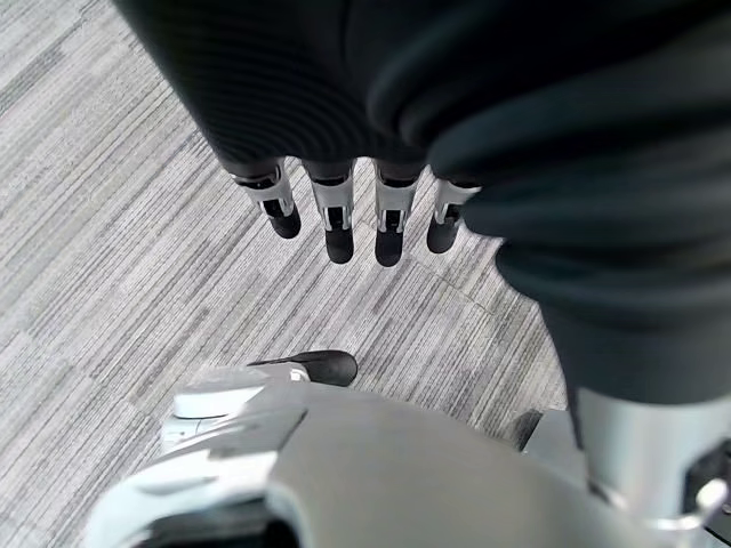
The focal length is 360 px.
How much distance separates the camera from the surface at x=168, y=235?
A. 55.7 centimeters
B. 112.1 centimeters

A

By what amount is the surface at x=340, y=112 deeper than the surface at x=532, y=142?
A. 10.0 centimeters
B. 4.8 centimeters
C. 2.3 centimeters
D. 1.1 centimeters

C

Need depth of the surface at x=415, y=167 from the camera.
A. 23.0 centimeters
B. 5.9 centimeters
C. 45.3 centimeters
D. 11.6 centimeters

D

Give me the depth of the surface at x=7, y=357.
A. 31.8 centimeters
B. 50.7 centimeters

B

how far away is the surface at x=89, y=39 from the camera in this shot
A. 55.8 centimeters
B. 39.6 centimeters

A

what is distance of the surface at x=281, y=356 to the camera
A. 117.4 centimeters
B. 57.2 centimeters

B

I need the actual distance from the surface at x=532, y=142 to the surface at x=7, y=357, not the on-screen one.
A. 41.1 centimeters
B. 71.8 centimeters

B

